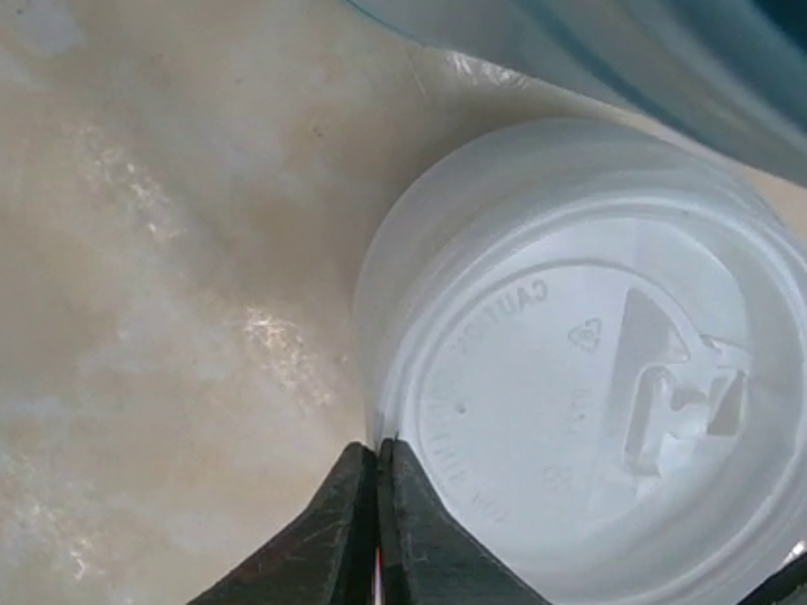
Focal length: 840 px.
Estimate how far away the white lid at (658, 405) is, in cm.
18.2
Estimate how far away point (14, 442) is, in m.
0.20
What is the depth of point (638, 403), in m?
0.17
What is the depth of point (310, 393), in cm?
21.0
